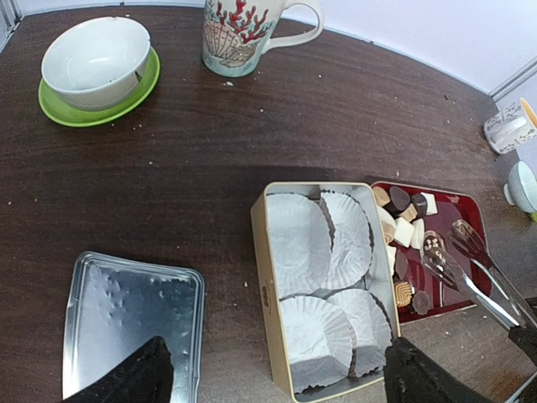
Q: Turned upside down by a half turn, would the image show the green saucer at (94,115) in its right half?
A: yes
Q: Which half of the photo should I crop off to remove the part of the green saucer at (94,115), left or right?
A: left
